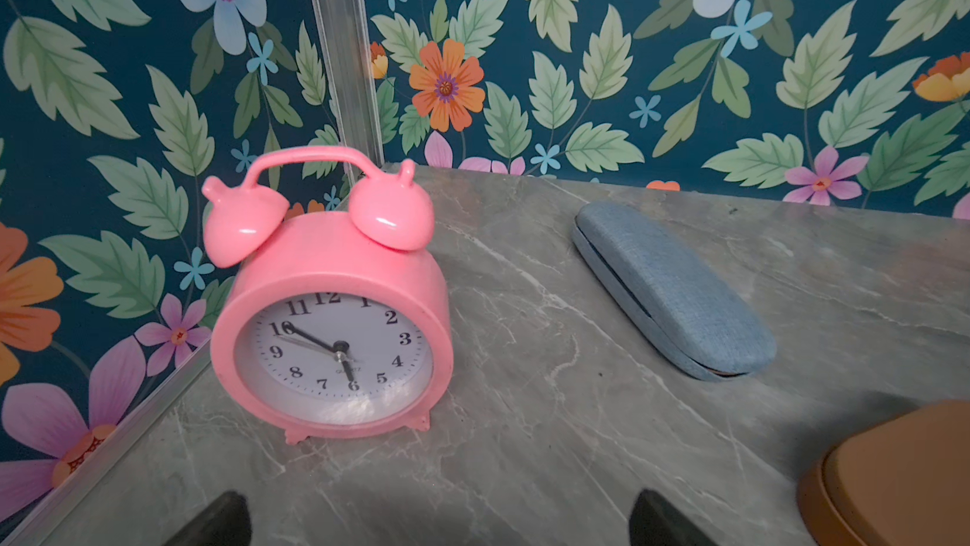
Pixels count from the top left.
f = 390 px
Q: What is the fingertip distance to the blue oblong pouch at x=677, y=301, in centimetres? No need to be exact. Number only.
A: 20
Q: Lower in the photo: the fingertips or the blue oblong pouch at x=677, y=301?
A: the fingertips
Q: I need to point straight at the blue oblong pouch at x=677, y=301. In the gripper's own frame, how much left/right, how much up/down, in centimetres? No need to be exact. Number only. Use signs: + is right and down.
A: (14, 2)
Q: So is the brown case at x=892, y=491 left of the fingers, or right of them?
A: right
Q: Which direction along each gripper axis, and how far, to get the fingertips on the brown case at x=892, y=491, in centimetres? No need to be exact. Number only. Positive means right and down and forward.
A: (18, 5, 4)
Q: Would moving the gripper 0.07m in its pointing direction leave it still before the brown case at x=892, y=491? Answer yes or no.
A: no
